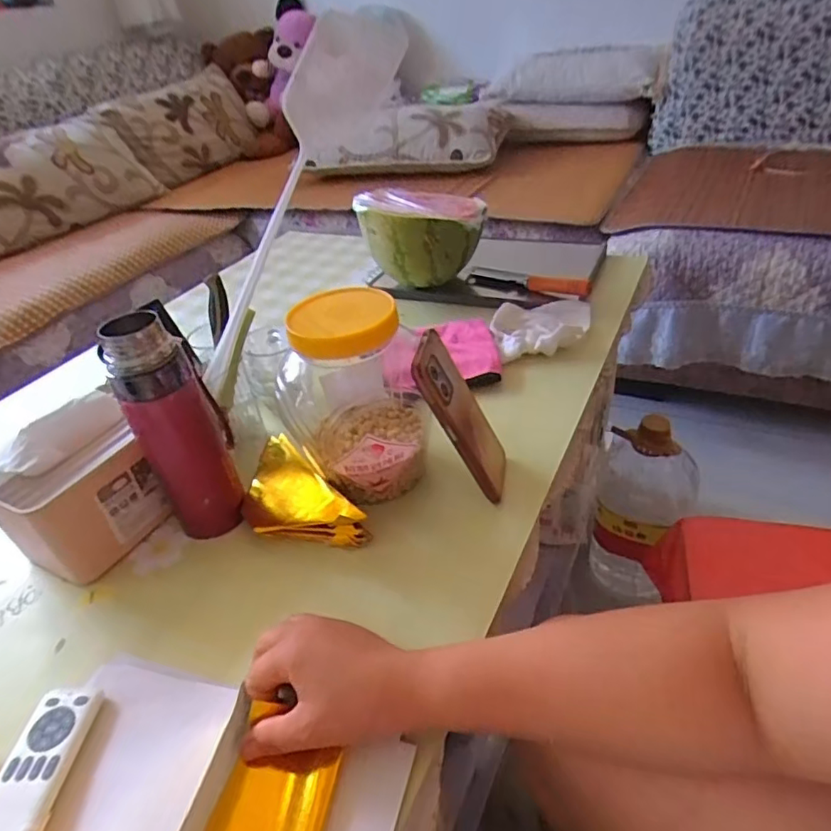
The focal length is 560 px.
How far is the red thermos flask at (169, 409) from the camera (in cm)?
50.2
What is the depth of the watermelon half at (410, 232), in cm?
87.8
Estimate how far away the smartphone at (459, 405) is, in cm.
51.8
